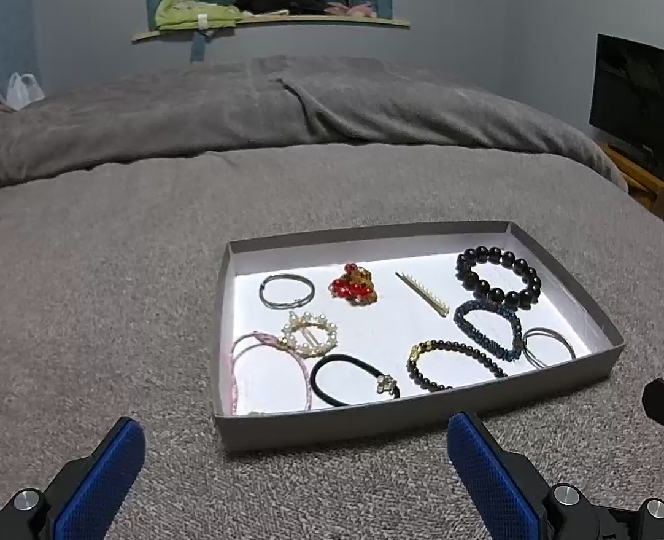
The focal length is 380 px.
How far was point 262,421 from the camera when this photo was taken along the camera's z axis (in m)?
0.177

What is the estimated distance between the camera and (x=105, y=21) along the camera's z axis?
5.158 feet

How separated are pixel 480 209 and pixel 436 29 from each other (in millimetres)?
2157

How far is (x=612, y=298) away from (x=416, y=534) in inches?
12.44

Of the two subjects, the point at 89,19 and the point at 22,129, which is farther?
the point at 89,19

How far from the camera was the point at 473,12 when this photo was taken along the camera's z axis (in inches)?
76.14

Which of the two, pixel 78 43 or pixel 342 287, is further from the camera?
pixel 78 43

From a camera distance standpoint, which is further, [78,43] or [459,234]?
[78,43]

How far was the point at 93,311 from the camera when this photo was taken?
0.301 meters

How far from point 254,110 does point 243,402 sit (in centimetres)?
62.3

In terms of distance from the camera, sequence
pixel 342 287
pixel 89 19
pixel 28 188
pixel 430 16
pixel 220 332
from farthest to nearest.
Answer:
pixel 430 16 → pixel 89 19 → pixel 28 188 → pixel 342 287 → pixel 220 332

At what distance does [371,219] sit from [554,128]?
0.634 m

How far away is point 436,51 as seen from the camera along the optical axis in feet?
6.790

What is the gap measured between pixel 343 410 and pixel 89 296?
0.288 m

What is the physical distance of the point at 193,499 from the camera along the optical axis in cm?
16.6

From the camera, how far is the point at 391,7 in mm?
1897

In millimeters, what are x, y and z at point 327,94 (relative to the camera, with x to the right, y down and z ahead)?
(-3, -353, 705)

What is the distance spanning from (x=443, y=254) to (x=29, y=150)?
2.987ft

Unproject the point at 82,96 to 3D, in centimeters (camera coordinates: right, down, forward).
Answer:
(-78.2, -59.3, 93.9)

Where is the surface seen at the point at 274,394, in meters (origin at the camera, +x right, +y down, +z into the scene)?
(-0.036, 0.079, 0.230)

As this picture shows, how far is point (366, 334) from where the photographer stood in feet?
0.916

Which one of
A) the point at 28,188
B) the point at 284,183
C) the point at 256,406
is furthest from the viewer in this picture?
the point at 28,188

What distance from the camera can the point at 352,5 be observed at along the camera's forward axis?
83.10 inches
